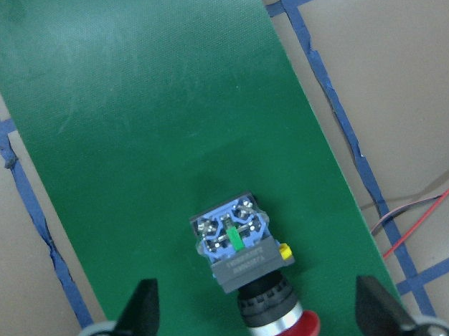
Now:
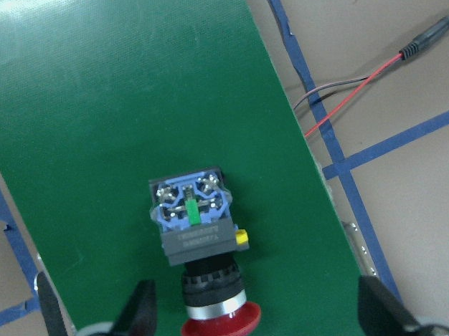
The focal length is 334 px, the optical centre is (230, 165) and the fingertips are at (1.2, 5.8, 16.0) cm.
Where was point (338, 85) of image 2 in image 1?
[409, 204]
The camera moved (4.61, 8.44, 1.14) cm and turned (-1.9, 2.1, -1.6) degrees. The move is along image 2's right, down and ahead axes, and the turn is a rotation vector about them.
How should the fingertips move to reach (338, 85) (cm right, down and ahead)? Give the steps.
Match in image 1: (409, 204)
Lens distortion: small
Corrected for the turn = (409, 204) rotated by (1.9, -2.1, 1.6) degrees = (392, 197)
Parallax in y = 197 - 85 = 112 px
Pixels from centre = 197 - 165 = 32 px
Depth = (focal length * move down - pixels from centre * move ahead) / parallax = (334 * 8.44 - 32 * 1.14) / 112 = (2818.96 - 36.48) / 112 = 2782.48 / 112 = 24.8 cm
Right of the camera = (x - centre x) * depth / focal length = (338 - 230) * 24.8 / 334 = 8.0 cm
Down from the camera = (y - centre y) * depth / focal length = (85 - 165) * 24.8 / 334 = -5.9 cm
From the fingertips = (right, down, depth) - fingertips = (8.0, -5.9, 24.8) - (1.2, 5.8, 16.0) = (6.8, -11.7, 8.8) cm
Between the fingers? no
